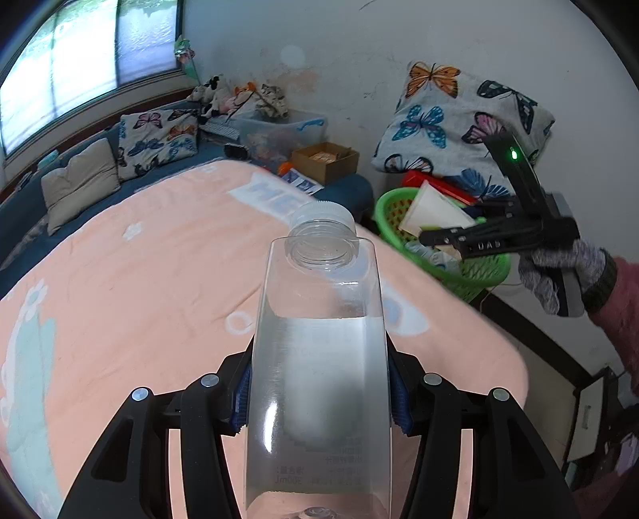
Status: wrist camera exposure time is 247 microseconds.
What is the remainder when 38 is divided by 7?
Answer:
The remainder is 3.
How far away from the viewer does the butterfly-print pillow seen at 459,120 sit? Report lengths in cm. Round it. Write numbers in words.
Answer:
Fifty-six centimetres
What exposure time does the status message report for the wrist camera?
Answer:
The reported exposure time is 247 microseconds.
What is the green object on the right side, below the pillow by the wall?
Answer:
It is a green plastic basket with various things in it.
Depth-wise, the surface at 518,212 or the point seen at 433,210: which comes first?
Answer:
The surface at 518,212
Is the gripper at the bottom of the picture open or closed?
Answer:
Partly open, around a clear bottle.
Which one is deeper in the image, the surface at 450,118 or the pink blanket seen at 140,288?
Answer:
The surface at 450,118
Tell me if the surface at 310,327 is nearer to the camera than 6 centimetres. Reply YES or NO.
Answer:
NO
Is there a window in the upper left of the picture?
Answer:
Yes, there is.
